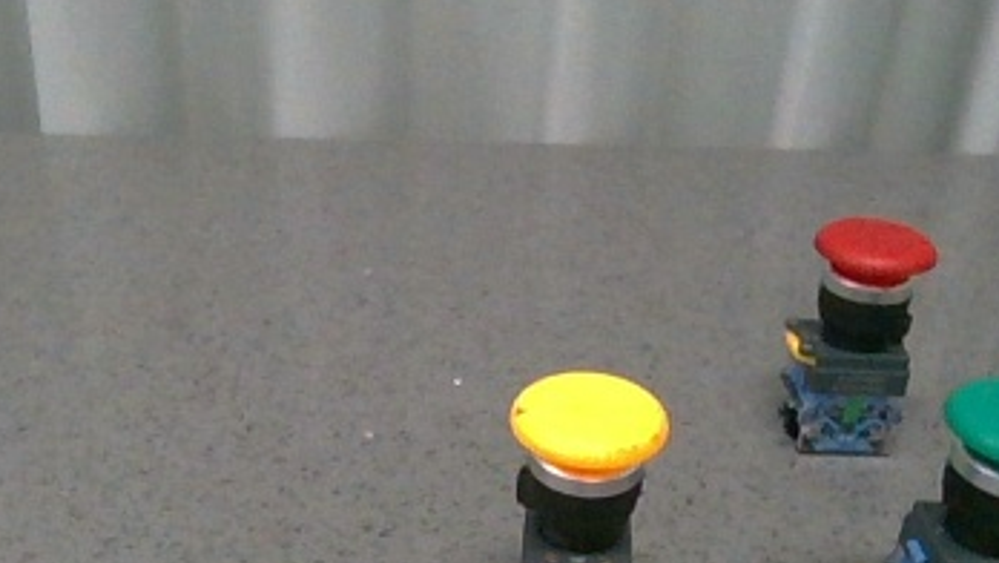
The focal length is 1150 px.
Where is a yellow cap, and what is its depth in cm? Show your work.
Position in the image: (584, 423)
Edge pixels: (512, 423), (667, 423)
Size in the image = 667 − 512 = 155 px
Real size ≈ 3.8 cm
Depth = focal length × real size ÷ size in the image = 1150 × 3.8 ÷ 155 = 28.2 cm
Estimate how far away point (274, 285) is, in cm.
52.2
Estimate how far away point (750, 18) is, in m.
0.676
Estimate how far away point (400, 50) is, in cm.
70.0
